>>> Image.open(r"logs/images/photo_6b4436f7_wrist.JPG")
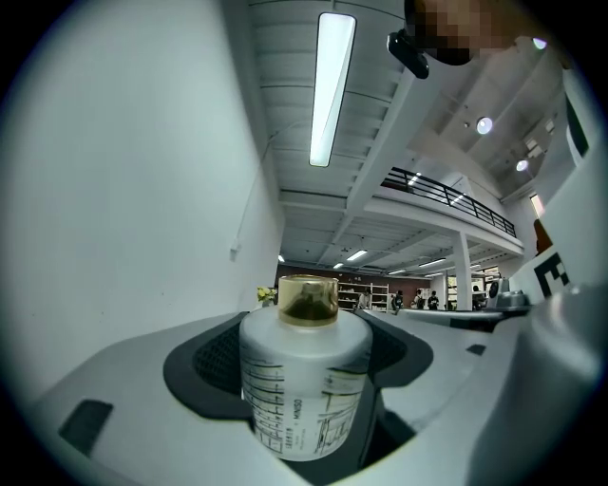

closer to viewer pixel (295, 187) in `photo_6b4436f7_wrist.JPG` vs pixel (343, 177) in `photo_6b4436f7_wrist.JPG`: Pixel (343, 177) in `photo_6b4436f7_wrist.JPG`
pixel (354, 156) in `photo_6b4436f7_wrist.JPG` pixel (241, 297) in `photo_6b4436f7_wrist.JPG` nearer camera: Pixel (241, 297) in `photo_6b4436f7_wrist.JPG`
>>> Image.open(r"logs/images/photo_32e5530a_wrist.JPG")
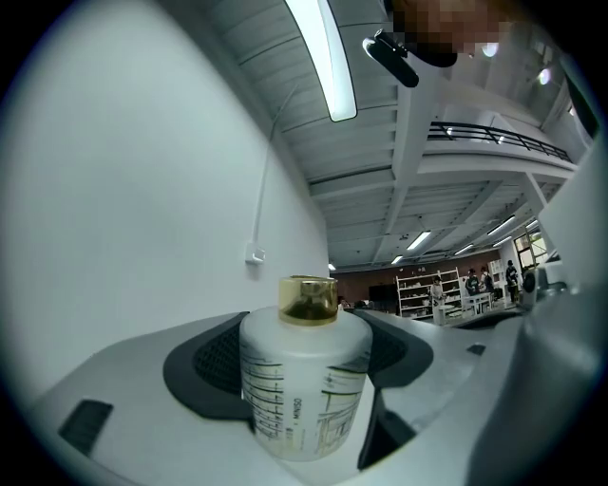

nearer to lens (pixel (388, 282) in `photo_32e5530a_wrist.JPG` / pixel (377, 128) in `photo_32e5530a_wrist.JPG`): Pixel (377, 128) in `photo_32e5530a_wrist.JPG`
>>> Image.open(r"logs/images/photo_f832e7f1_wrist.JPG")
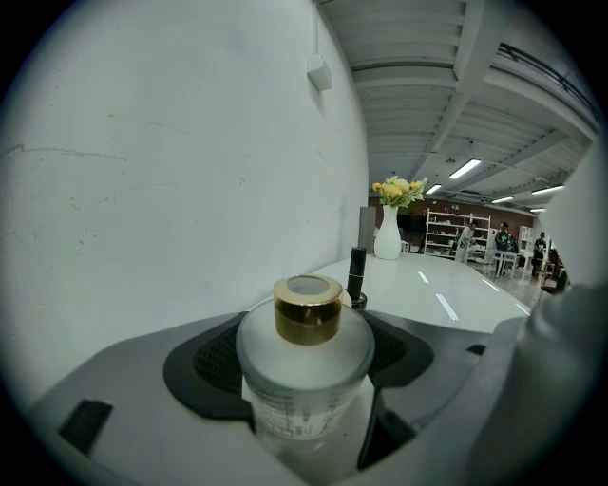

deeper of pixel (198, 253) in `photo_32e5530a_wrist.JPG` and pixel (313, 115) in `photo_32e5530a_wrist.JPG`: Pixel (313, 115) in `photo_32e5530a_wrist.JPG`
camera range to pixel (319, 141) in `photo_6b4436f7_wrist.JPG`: 3 feet
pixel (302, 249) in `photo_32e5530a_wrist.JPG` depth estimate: 4 feet
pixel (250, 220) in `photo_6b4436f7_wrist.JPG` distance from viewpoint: 4 feet
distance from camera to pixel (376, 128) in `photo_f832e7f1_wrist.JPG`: 6 feet
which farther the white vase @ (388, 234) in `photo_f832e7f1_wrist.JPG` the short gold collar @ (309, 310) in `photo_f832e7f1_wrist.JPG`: The white vase
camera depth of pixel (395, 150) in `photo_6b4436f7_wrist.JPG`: 3 feet
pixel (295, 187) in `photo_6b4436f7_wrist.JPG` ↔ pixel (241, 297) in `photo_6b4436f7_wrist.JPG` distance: 6 feet
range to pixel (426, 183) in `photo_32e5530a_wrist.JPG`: 5 feet
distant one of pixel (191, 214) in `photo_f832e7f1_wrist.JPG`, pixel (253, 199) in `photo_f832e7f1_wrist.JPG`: Pixel (253, 199) in `photo_f832e7f1_wrist.JPG`
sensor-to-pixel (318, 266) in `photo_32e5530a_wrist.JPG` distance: 6 feet
